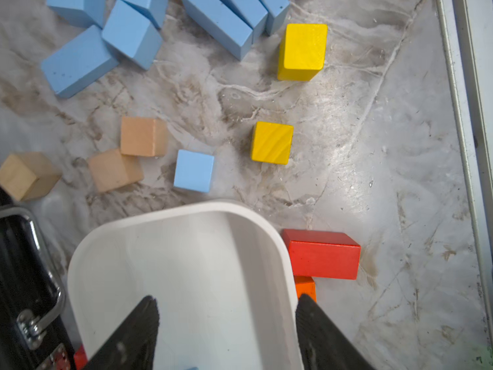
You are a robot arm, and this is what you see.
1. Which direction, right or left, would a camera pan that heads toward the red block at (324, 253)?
right
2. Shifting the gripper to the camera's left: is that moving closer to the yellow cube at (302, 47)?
no
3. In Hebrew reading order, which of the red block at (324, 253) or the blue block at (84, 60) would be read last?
the blue block
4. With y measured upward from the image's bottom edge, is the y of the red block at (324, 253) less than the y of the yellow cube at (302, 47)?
yes
